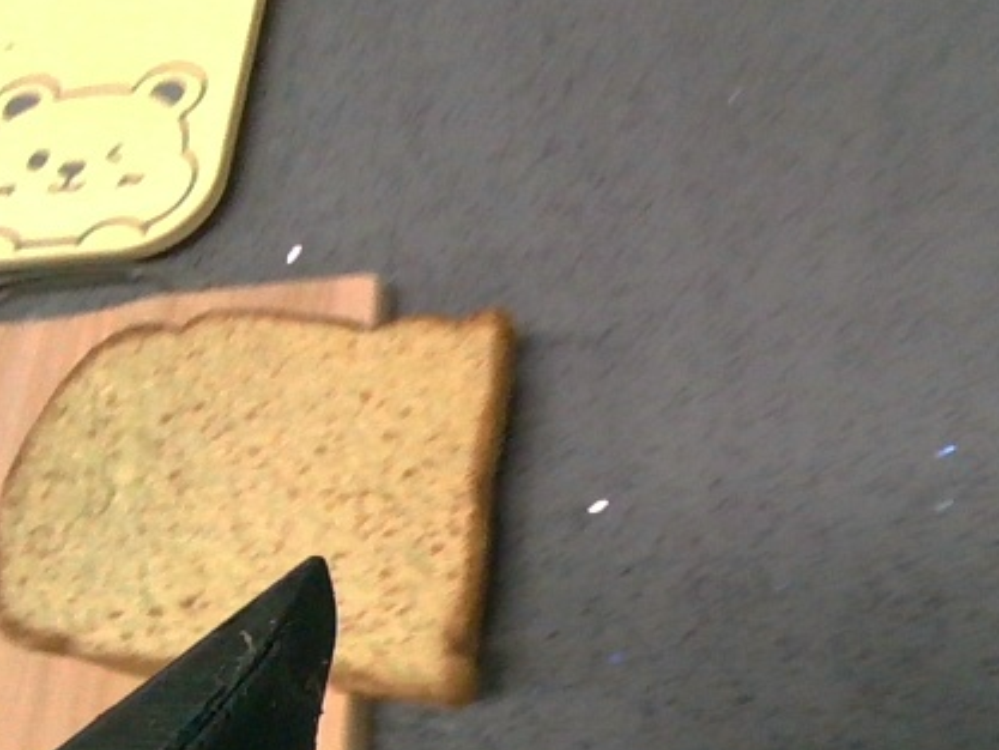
so is the yellow tray at 65,25 left of the tool tip or what
Yes

Distance from the jaw tips to the yellow tray at 65,25 along the approach axis?
35.8 centimeters

